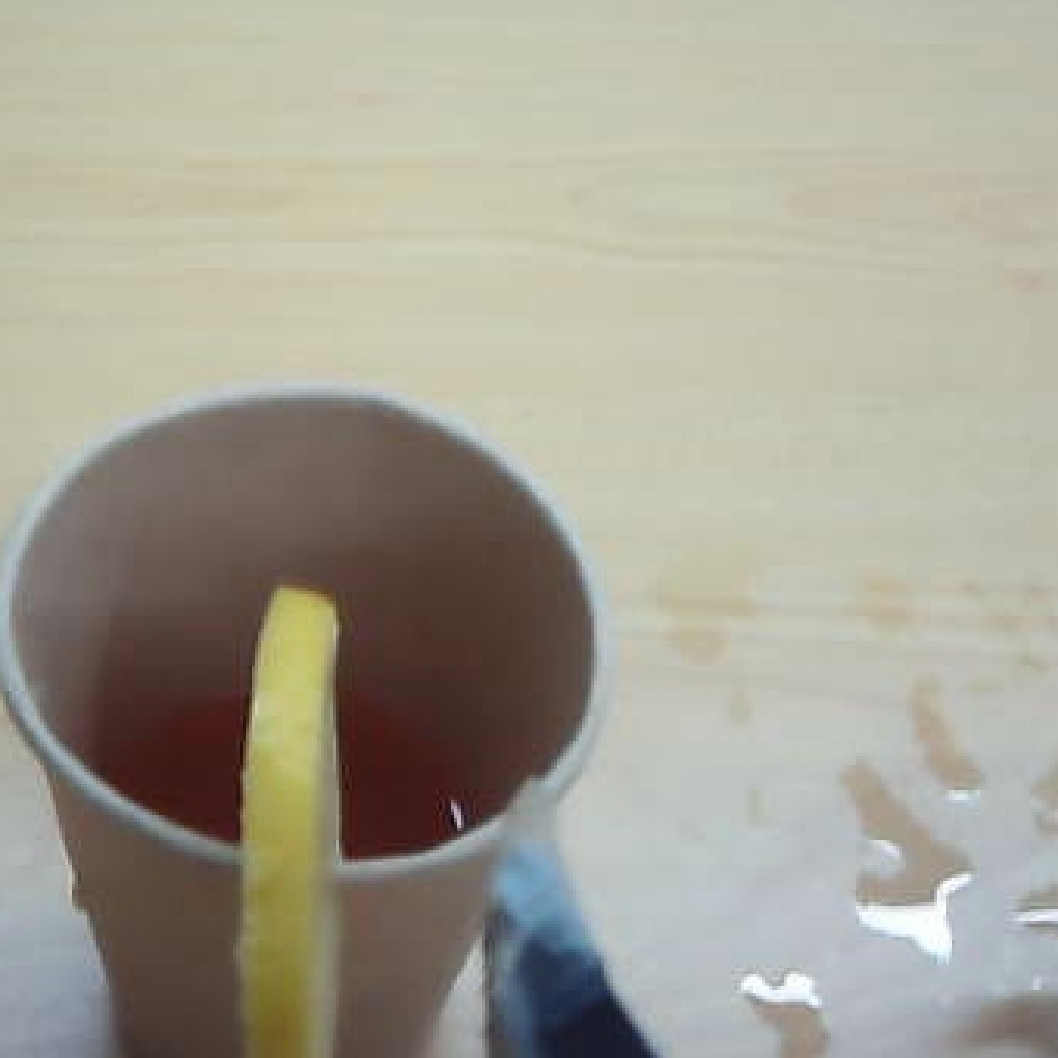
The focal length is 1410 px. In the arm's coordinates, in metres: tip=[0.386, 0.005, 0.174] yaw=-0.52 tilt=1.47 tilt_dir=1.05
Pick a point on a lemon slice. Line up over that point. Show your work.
Lemon slice: pixel (287, 925)
Spot straight below the gripper: below the picture
Offset right in the picture ≈ 0.003 m
Offset up in the picture ≈ 0.013 m
Picture right, in the arm's axes = (cos(yaw), sin(yaw)) = (cos(-0.52), sin(-0.52)) = (0.868, -0.497)
Picture up, in the arm's axes = (-sin(yaw), cos(yaw)) = (0.497, 0.868)
Move = offset right · picture right + offset up · picture up = 0.003 · (0.868, -0.497) + 0.013 · (0.497, 0.868) = (0.009, 0.010) m
Goal = tip + move = (0.386, 0.005) + (0.009, 0.010) = (0.395, 0.015) m
Length of the move = √(0.009² + 0.010²) = 0.013 m
Lined up before the move (within 0.02 m)? 0.013 < 0.02, so yes
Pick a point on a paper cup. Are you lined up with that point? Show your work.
Paper cup: pixel (141, 561)
Spot straight below the gripper: below the picture
Offset right in the picture ≈ -0.022 m
Offset up in the picture ≈ 0.091 m
Picture right, in the arm's axes = (cos(yaw), sin(yaw)) = (cos(-0.52), sin(-0.52)) = (0.868, -0.497)
Picture up, in the arm's axes = (-sin(yaw), cos(yaw)) = (0.497, 0.868)
Move = offset right · picture right + offset up · picture up = -0.022 · (0.868, -0.497) + 0.091 · (0.497, 0.868) = (0.026, 0.090) m
Goal = tip + move = (0.386, 0.005) + (0.026, 0.090) = (0.412, 0.095) m
Length of the move = √(0.026² + 0.090²) = 0.094 m
Lined up (within 0.02 m)? 0.094 ≥ 0.02, so no
